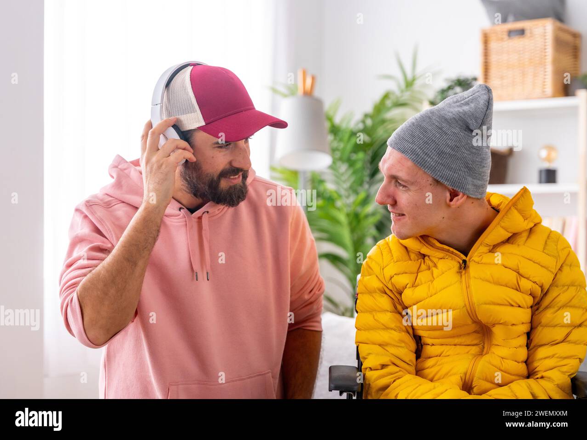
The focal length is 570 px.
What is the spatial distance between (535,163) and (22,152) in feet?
9.04

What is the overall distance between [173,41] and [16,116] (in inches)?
54.9

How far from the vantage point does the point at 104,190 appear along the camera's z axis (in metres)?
1.24

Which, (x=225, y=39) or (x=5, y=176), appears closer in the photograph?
(x=5, y=176)

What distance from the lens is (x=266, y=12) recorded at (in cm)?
331

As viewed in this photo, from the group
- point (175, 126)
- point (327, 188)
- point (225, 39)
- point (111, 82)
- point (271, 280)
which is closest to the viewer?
point (175, 126)

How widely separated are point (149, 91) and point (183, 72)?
1.20 metres

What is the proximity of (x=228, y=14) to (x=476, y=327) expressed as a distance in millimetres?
2230

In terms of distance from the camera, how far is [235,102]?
114 centimetres

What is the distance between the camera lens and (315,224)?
11.1ft

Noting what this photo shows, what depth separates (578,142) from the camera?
3.02 meters

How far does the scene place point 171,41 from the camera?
240 centimetres

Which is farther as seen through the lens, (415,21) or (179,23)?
(415,21)

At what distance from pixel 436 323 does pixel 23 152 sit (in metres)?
0.96

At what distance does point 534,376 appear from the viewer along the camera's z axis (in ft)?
3.75

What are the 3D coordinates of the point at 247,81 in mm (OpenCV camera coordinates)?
(-242, -728, 3025)

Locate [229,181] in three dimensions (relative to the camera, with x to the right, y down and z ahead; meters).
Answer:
(-0.13, -0.08, 1.19)

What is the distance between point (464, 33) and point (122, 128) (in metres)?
2.22

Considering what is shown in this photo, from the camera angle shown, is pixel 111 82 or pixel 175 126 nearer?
pixel 175 126

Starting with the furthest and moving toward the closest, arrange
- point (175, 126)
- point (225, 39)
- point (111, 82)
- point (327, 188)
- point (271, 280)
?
point (327, 188) → point (225, 39) → point (111, 82) → point (271, 280) → point (175, 126)

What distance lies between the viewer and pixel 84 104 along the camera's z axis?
2058mm

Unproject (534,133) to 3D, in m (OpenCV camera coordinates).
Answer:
(1.34, -0.48, 3.21)

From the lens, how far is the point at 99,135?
2140 millimetres
